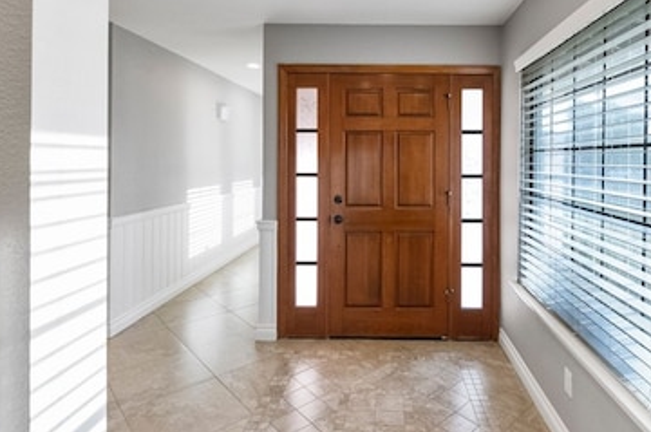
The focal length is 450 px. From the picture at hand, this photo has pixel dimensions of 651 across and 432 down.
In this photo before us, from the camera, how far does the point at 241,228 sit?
665 cm

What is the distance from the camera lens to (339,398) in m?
2.74

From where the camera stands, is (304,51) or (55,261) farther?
(304,51)

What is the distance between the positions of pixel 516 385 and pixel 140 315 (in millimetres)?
3096

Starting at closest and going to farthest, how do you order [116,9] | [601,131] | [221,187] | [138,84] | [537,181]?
1. [601,131]
2. [537,181]
3. [116,9]
4. [138,84]
5. [221,187]

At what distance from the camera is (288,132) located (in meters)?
3.46

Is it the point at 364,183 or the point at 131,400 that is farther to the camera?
the point at 364,183

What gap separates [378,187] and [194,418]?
6.10 ft

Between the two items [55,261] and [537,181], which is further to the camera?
[537,181]

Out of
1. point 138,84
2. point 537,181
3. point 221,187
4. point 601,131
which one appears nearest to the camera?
point 601,131

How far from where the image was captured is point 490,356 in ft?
10.4

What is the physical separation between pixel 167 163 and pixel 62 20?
3.72 m

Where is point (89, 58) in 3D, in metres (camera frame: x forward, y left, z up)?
(1.10, 0.54, 0.37)

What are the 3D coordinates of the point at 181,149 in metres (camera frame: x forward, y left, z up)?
(4.88, 1.44, 0.72)

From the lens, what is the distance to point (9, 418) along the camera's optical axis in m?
1.00

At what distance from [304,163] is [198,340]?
1568mm

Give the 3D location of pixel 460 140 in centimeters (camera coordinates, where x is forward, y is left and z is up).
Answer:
(330, -104, 59)

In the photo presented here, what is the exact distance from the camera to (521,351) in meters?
2.83

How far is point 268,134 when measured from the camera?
137 inches

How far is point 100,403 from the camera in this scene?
1209 mm

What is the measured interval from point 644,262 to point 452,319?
211 centimetres

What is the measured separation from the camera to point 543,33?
2.27 metres

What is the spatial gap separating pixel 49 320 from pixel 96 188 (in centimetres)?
29
